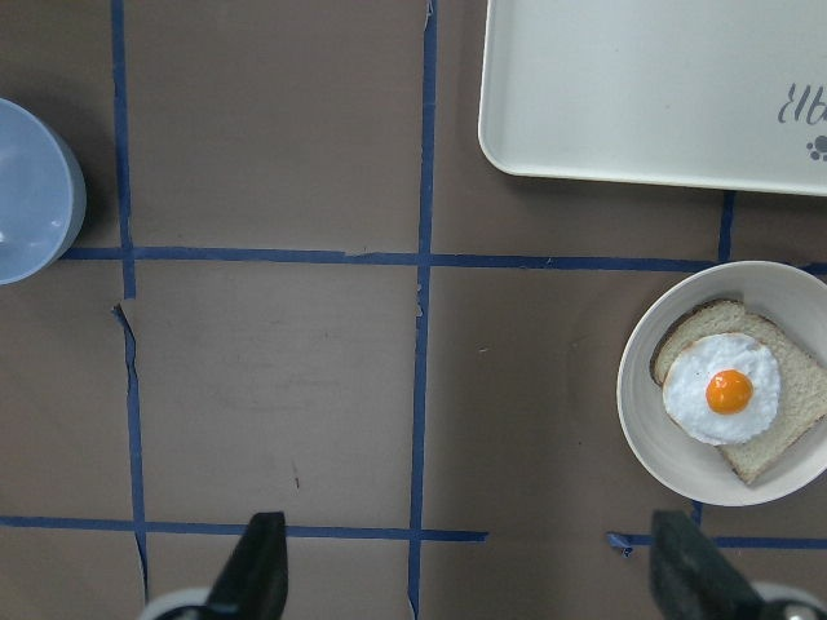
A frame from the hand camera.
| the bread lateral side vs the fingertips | right |
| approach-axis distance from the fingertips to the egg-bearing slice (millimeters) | 304 |
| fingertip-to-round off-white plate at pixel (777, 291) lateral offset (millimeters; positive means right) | 269 |
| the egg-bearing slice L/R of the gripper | right |
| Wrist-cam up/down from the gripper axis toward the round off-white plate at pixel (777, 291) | up |
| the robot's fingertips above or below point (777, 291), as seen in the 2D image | below |
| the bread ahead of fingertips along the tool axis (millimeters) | 315 |
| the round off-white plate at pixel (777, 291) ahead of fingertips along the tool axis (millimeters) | 321 |
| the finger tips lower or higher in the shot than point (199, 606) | higher |
